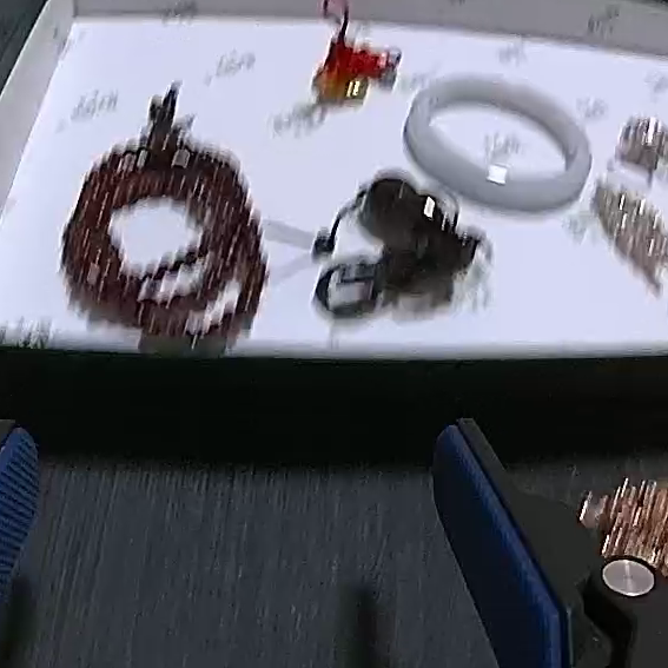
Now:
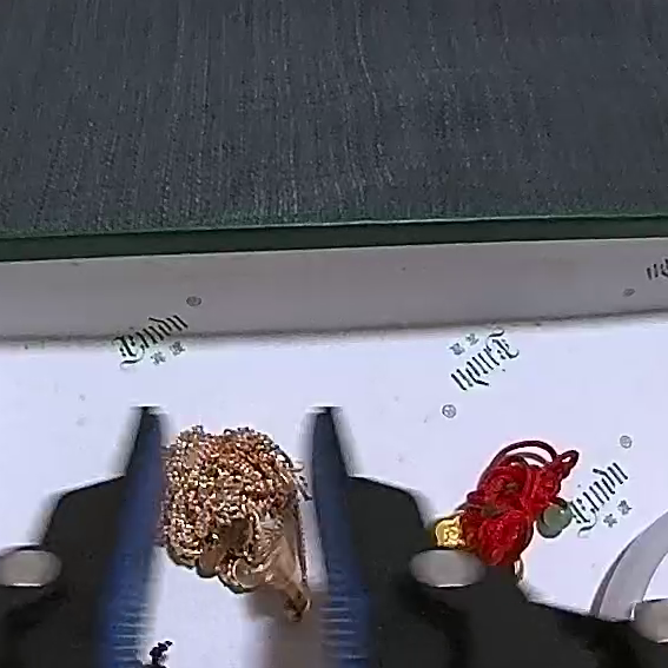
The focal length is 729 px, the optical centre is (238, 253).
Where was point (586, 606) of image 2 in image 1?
[405, 115]
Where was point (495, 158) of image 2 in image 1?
out of view
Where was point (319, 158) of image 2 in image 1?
out of view
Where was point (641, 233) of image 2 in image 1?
out of view
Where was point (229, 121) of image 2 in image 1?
out of view
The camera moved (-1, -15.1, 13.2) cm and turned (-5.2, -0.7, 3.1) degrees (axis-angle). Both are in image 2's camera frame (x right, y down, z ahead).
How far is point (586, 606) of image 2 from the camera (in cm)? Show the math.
Same point in image 1: (405, 115)
Lens distortion: too large to triangulate
Depth ≈ 12.5 cm
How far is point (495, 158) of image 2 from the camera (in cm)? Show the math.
Same point in image 1: out of view, so can't triangulate
Depth ≈ 23.0 cm
